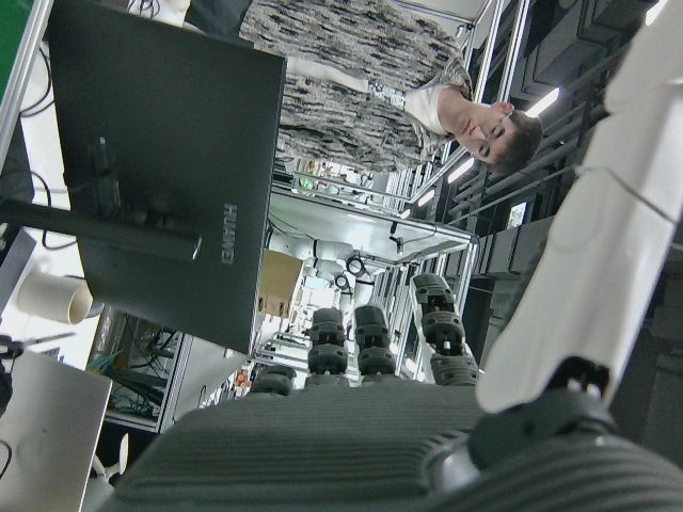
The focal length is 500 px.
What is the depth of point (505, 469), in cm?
7.4
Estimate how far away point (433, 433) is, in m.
0.097
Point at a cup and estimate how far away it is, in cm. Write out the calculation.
Location: (53, 298)
Opposite edges: (50, 319), (59, 277)
Size in the image = sqrt((59 - 50)**2 + (319 - 277)**2) = 43 px
Real size ~ 7.6 cm
Depth = focal length * real size / size in the image = 500 * 7.6 / 43 = 88.4 cm
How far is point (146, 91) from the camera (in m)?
0.631
